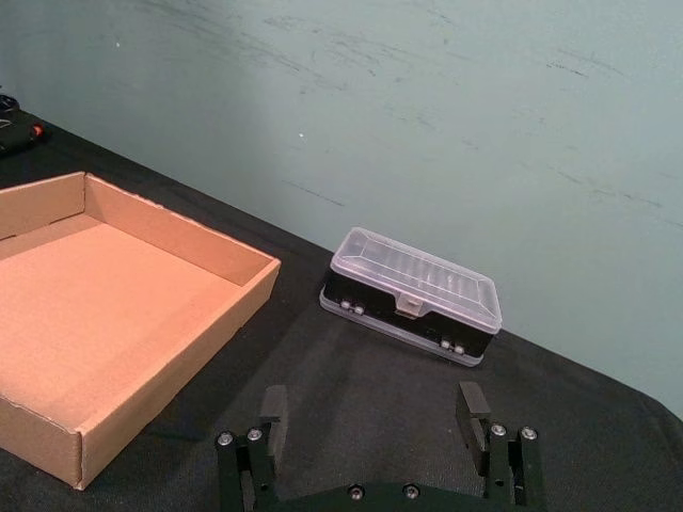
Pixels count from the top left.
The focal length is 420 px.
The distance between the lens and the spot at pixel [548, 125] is 59.0 centimeters.
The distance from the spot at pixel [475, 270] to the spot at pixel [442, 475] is 47.9 centimeters.
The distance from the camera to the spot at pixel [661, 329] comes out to 63.3 centimeters.
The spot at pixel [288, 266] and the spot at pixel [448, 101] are 37.8 centimeters apart.
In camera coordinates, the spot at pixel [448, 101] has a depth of 62.4 centimeters.
